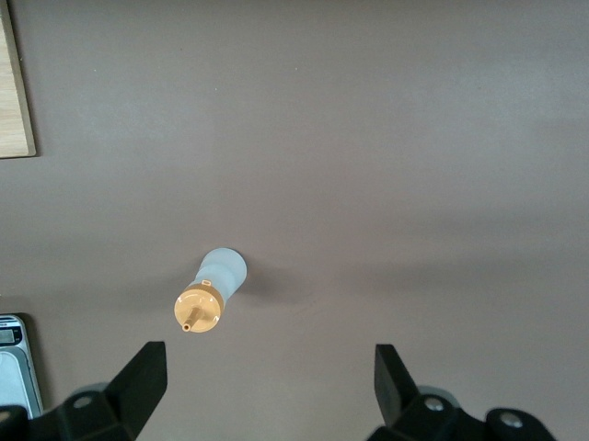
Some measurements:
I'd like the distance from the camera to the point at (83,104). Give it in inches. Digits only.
20.5
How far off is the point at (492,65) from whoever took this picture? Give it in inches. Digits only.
19.7
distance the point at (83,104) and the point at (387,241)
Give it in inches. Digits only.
19.7
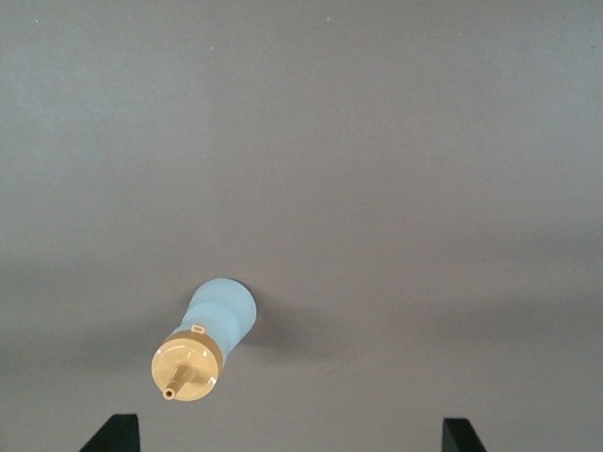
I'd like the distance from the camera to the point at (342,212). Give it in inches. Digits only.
21.3
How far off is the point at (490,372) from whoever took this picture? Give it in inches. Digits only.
21.9
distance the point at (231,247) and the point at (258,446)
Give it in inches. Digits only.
9.2
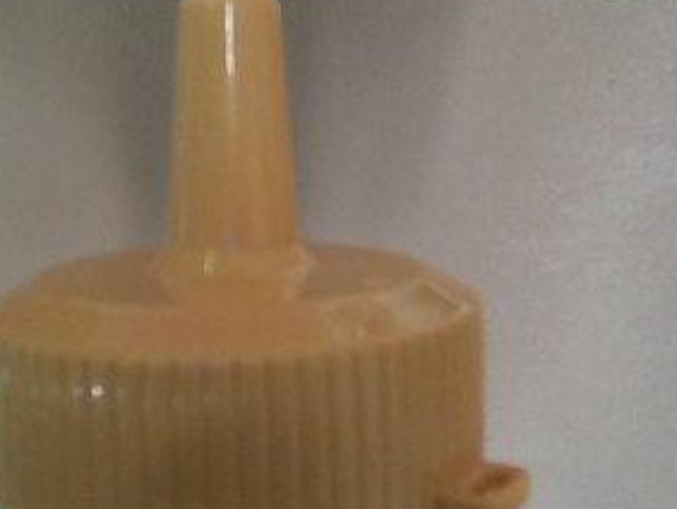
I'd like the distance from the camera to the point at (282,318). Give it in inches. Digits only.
4.4
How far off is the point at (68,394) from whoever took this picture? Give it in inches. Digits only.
3.7
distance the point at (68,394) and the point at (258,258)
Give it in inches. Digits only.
7.8
